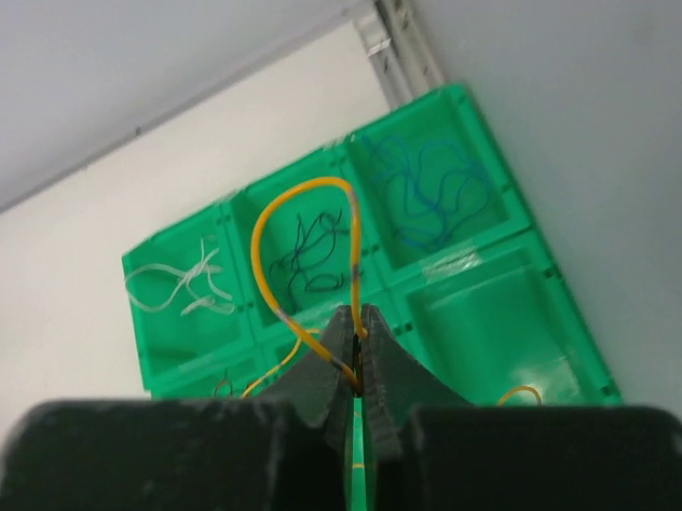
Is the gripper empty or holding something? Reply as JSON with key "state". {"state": "holding something"}
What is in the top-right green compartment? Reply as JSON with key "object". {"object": "blue cable"}
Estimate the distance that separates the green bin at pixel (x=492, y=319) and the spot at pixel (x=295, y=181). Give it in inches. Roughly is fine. 9 in
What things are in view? A black gripper, green compartmented bins and several cables in different colours are on a white surface.
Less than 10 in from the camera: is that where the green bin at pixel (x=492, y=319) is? no
